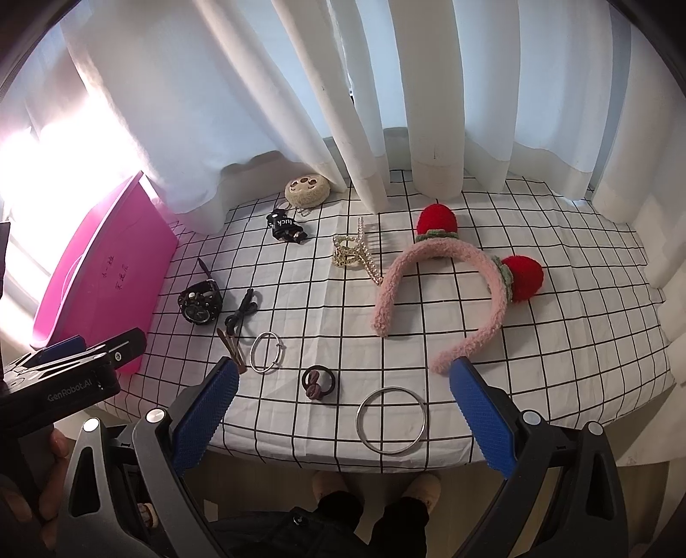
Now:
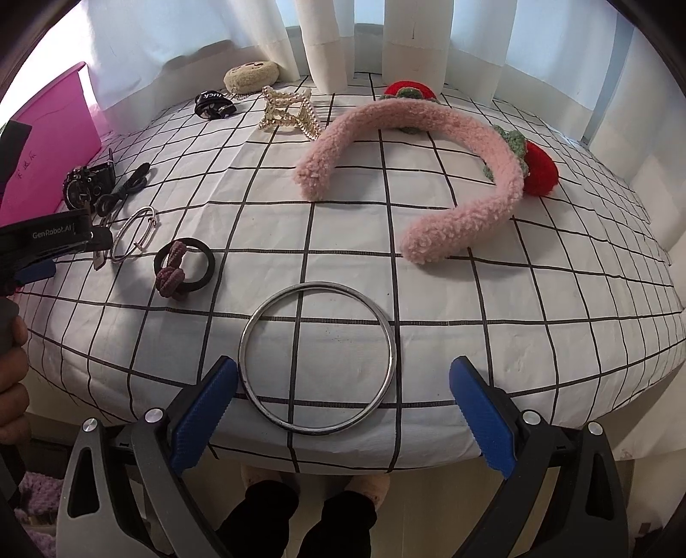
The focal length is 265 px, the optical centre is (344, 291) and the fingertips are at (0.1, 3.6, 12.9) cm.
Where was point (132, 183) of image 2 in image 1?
[246, 308]
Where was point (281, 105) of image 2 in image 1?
[349, 253]
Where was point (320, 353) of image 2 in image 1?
[393, 420]
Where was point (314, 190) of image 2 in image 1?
[383, 333]
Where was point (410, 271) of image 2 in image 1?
[435, 376]
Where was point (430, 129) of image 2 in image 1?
[452, 256]
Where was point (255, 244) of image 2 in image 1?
[355, 366]
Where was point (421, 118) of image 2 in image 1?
[444, 252]
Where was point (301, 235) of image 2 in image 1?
[379, 359]
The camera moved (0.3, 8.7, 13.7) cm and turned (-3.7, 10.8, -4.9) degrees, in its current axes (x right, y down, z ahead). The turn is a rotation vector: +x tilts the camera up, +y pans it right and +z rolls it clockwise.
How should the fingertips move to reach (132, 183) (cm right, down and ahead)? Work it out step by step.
Match in image 1: (246, 308)
Lens distortion: too large to triangulate
Depth ≈ 17.1 cm
Right of the camera ≈ -19.7 cm
Down from the camera ≈ -10.0 cm
Offset = (right, down, depth) - fingertips = (-19.7, -10.0, 17.1) - (0.1, 3.6, 12.9) = (-19.8, -13.6, 4.2) cm
Would the fingertips close on that exact spot? no
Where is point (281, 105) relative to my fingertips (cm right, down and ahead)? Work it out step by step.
Match in image 1: (349, 253)
Lens distortion: too large to triangulate
Depth ≈ 17.8 cm
Right of the camera ≈ -5.3 cm
Down from the camera ≈ -15.7 cm
Offset = (right, down, depth) - fingertips = (-5.3, -15.7, 17.8) - (0.1, 3.6, 12.9) = (-5.4, -19.3, 4.9) cm
Would the fingertips close on that exact spot? no
